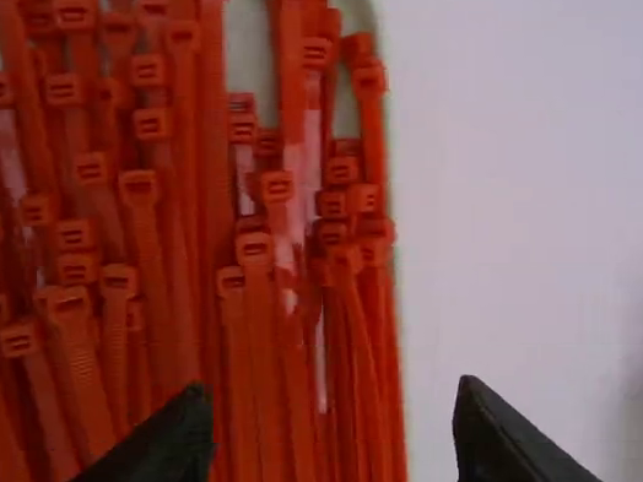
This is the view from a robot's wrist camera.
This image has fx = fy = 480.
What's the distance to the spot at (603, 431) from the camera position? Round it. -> about 20 cm
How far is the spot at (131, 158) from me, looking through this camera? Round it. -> about 13 cm
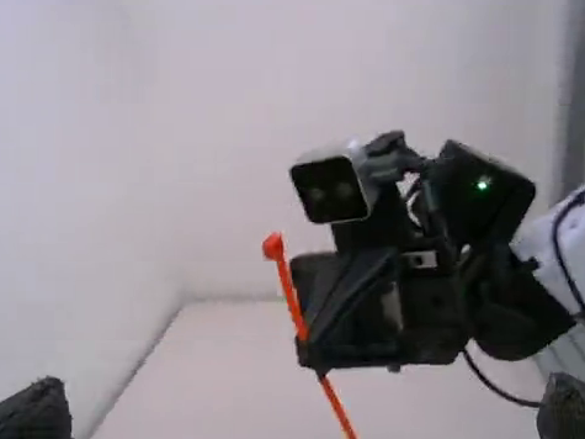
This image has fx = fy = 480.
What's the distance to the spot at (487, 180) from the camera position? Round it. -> about 32 cm
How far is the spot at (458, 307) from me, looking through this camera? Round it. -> about 27 cm
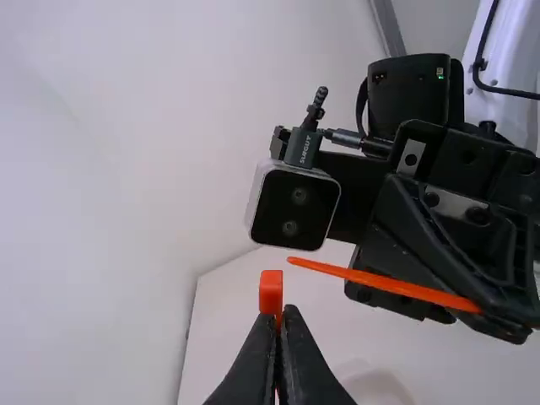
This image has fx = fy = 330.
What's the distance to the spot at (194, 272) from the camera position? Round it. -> about 104 cm
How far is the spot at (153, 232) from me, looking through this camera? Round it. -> about 95 cm
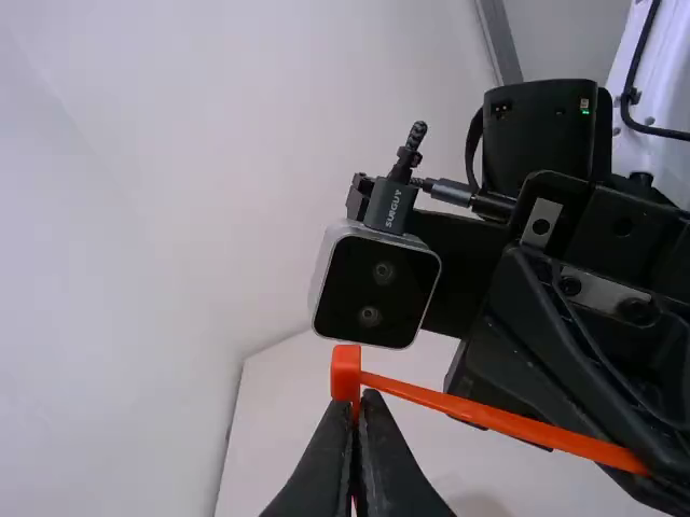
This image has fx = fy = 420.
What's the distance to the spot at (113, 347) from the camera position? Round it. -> about 63 cm
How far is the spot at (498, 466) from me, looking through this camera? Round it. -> about 51 cm
